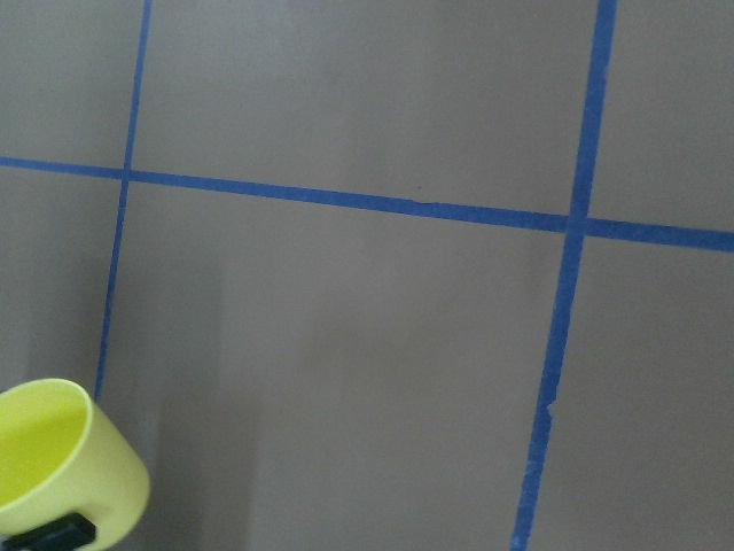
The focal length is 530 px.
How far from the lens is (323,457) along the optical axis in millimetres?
370

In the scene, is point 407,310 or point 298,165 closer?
point 407,310

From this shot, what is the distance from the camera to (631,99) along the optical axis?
0.28 m

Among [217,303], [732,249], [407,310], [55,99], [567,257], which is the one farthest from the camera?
[55,99]

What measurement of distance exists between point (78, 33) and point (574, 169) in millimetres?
510

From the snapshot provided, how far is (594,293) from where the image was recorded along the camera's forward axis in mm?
288

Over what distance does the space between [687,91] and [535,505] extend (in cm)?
23.5

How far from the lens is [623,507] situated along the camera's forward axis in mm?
277

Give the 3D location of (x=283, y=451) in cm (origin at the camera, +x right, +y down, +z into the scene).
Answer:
(-5.9, 12.9, 38.7)

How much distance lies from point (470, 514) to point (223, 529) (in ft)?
0.68

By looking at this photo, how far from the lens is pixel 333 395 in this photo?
0.37 meters

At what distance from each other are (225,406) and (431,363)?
181mm

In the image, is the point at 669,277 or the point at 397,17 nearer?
the point at 669,277

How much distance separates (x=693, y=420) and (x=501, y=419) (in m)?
0.10

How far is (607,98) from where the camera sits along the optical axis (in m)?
0.29

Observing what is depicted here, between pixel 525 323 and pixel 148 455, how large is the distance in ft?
1.13

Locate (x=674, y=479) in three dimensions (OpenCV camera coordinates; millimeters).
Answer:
(155, 103, 266)

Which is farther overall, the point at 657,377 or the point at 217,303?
the point at 217,303

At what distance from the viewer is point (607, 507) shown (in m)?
0.28

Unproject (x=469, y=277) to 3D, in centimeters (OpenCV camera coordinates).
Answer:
(6.3, 0.1, 32.3)

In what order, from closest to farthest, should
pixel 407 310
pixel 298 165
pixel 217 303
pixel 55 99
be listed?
pixel 407 310, pixel 298 165, pixel 217 303, pixel 55 99

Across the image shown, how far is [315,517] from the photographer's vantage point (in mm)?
372

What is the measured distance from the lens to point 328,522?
0.37 m
